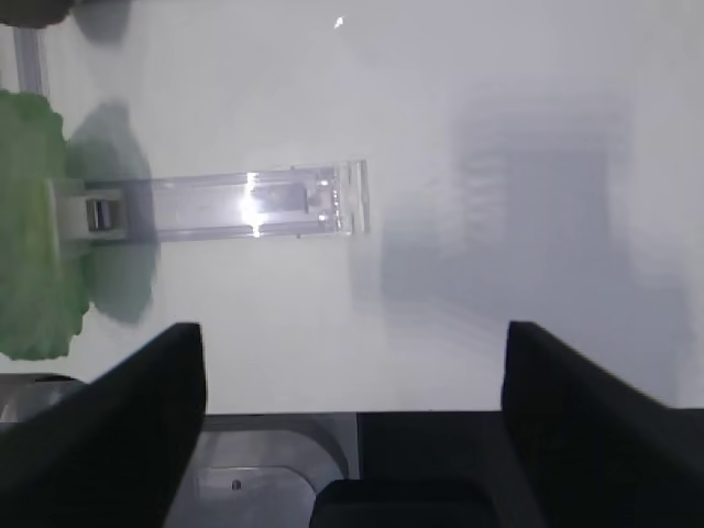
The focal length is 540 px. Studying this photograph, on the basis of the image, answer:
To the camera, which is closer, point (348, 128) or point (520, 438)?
point (520, 438)

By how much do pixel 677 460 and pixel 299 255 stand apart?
0.23 metres

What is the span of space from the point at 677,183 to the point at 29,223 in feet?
0.98

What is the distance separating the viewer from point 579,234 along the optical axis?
0.890ft

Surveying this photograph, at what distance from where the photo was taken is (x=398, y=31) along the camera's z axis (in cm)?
26.6

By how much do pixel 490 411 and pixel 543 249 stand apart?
92mm

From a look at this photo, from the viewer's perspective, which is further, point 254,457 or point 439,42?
point 254,457

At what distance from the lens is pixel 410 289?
0.28m

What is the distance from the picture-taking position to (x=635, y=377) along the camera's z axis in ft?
0.91

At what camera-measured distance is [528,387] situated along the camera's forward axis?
0.11 m

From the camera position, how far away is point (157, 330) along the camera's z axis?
29.3cm

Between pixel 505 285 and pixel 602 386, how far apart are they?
191 millimetres

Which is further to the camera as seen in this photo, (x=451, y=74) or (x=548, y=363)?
(x=451, y=74)

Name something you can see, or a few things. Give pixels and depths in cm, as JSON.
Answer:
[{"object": "lettuce leaf", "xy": [34, 220], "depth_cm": 23.1}]

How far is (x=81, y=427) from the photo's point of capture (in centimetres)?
7.6

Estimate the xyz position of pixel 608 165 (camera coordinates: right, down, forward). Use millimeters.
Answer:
(125, -40, 267)

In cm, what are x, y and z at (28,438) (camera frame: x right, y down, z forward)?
(-4.4, 2.6, 7.3)

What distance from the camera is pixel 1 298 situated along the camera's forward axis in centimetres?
20.8
